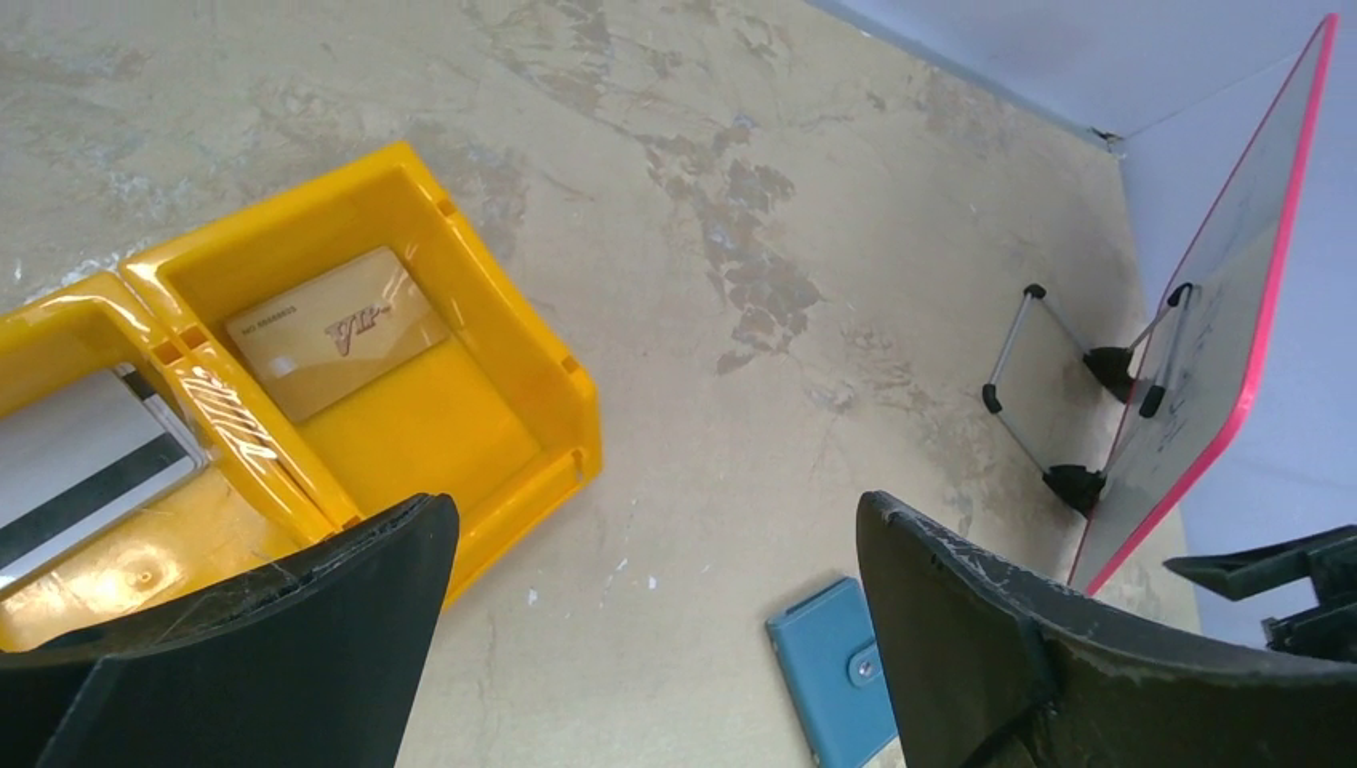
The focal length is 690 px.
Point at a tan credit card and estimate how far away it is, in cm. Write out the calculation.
Position in the image: (336, 328)
Edges: (308, 282), (367, 383)
Size in pixels = sqrt((367 - 308)^2 + (383 - 282)^2) = 117 px
Real size: about 5.6 cm
Depth = focal length * real size / size in pixels = 690 * 5.6 / 117 = 33.0 cm
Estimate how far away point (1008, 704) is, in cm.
7.9
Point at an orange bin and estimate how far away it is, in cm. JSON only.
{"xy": [480, 272], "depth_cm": 30.8}
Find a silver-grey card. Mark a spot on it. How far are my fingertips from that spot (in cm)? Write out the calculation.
Where the fingertips would meet: pixel (652, 507), depth: about 14.8 cm
Silver-grey card: pixel (72, 464), depth: about 27.3 cm
Ahead = object depth - fingertip depth = 27.3 - 14.8 = 12.5 cm
Right of the fingertips: about -23.9 cm
Down from the fingertips: about 0.5 cm
Straight-line distance = sqrt(ahead^2 + right^2 + down^2) = sqrt(12.5^2 + (-23.9)^2 + 0.5^2) = 27.0 cm
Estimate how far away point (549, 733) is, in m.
0.353
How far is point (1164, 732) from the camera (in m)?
0.054
